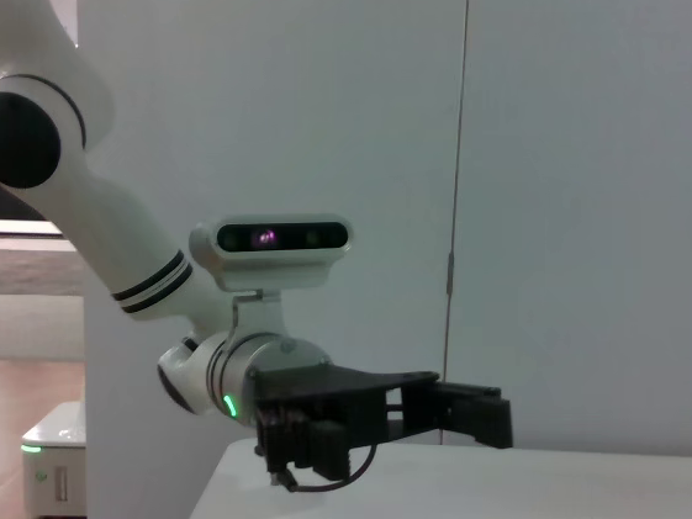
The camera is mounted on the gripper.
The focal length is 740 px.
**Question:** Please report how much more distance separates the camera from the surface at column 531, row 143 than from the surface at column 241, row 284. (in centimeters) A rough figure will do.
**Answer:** Approx. 25 centimetres

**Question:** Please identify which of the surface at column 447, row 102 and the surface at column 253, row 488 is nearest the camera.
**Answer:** The surface at column 253, row 488

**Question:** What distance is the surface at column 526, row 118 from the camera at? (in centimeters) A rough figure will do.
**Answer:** Approx. 75 centimetres

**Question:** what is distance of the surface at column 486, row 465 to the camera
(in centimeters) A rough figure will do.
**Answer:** Approx. 74 centimetres

